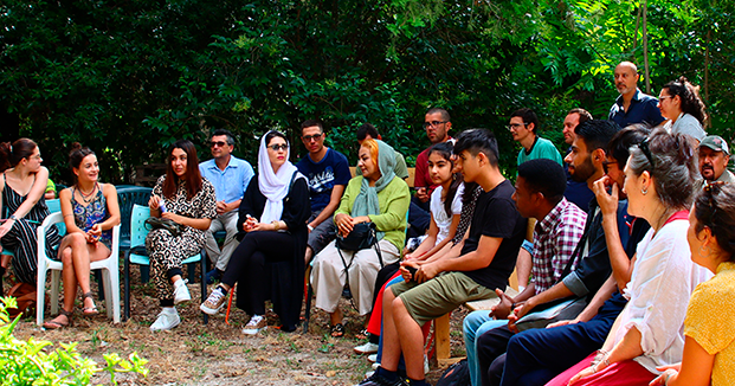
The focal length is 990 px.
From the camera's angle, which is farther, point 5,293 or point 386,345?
point 5,293

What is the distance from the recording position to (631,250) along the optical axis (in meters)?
4.16

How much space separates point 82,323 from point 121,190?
4.97 ft

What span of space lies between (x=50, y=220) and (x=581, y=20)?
14.4ft

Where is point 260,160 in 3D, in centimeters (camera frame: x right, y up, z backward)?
(-85, 26, -806)

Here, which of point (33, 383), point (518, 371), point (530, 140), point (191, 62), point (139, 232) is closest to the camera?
point (33, 383)

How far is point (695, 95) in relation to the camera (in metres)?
6.15

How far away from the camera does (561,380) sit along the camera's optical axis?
3.55 meters

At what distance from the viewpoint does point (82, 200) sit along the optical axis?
26.3 ft

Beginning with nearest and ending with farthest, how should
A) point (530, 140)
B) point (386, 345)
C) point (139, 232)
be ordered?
point (386, 345) → point (530, 140) → point (139, 232)

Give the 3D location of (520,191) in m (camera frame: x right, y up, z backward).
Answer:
(0.74, 0.01, -4.80)

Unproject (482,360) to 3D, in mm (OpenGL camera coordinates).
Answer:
(526, -767, -4491)

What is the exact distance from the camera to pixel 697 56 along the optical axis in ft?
30.7

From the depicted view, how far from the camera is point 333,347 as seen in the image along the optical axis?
6.94 meters

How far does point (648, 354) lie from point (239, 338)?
4.44 meters

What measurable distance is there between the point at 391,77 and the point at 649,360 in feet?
27.3

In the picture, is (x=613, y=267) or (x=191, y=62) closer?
(x=613, y=267)

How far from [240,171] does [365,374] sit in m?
2.95

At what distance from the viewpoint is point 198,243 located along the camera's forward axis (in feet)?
26.6

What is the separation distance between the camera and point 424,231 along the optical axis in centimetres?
800

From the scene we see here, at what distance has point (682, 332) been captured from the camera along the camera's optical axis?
3.15m

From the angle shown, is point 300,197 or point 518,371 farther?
point 300,197

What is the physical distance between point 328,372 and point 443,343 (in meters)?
0.76
